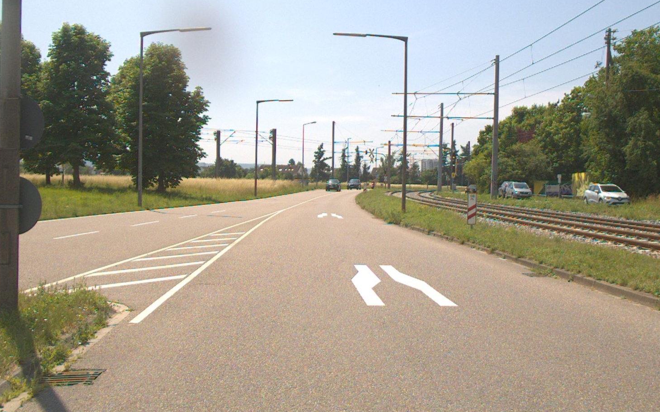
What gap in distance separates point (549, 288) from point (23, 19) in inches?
337

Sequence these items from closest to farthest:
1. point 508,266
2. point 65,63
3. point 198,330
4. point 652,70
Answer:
point 198,330
point 508,266
point 65,63
point 652,70

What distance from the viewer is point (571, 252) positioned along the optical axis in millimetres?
15213

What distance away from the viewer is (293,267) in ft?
46.4

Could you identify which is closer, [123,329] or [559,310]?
[123,329]

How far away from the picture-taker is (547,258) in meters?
14.7

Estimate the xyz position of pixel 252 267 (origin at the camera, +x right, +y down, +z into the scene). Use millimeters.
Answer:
(-1470, 1119, 13923)

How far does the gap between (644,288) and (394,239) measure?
11.7 metres

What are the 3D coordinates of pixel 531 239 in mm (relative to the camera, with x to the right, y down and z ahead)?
(5279, 830, 19077)

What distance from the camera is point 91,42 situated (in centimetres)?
4915

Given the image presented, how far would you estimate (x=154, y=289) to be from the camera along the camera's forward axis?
10.8 m

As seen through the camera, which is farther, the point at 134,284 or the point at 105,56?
the point at 105,56

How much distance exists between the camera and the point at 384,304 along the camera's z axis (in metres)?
9.95

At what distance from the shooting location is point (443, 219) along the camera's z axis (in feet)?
96.4

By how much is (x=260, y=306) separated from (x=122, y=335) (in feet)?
7.68

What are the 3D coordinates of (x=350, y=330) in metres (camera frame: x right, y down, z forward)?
(0.23, 1.32, 8.15)

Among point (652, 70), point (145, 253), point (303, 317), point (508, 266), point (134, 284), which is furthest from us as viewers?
point (652, 70)

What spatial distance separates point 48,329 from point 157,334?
1.10m

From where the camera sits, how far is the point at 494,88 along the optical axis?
52.6 metres

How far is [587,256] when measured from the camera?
557 inches

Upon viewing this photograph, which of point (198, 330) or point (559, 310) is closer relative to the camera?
point (198, 330)

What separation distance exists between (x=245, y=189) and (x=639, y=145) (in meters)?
36.7

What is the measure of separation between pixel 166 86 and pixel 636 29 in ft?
116
